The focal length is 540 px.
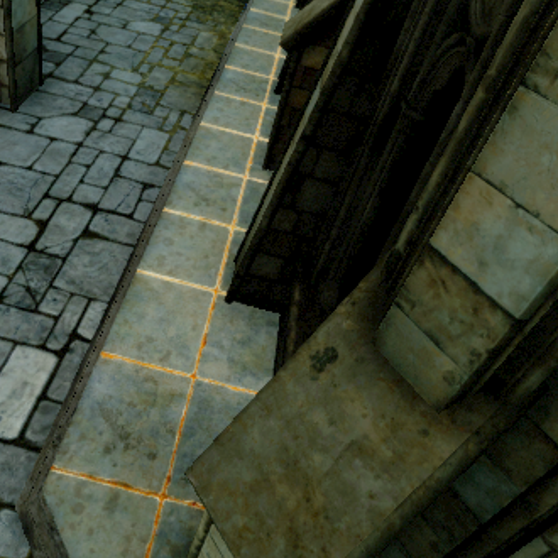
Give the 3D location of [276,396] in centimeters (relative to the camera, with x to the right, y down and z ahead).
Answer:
(-2, 51, 262)

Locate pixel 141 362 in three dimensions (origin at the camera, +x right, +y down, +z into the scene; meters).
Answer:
(-1.36, 0.77, 5.39)

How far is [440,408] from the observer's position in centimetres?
227

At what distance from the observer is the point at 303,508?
2502 millimetres

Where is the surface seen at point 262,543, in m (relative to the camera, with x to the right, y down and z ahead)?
(-0.09, 1.11, 2.57)

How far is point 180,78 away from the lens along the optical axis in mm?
9759

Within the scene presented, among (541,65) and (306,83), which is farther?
(306,83)

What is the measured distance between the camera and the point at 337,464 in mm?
2457

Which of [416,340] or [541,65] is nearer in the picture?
[541,65]

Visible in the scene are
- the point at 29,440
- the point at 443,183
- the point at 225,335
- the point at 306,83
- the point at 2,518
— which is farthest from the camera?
the point at 306,83

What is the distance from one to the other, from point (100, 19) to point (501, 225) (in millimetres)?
11400

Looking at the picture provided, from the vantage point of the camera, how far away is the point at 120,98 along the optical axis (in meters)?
8.85

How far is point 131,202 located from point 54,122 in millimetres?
2150

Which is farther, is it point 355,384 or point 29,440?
point 29,440

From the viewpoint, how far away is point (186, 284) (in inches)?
243

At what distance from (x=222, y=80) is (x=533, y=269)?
28.8 ft

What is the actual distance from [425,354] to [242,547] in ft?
3.94

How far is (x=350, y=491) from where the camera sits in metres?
2.42

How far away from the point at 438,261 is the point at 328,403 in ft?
2.80

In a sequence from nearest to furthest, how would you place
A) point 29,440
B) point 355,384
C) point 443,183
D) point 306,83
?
point 443,183
point 355,384
point 29,440
point 306,83

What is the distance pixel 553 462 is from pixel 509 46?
159 centimetres

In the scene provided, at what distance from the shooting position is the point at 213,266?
6452 mm

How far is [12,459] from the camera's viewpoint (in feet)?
15.8
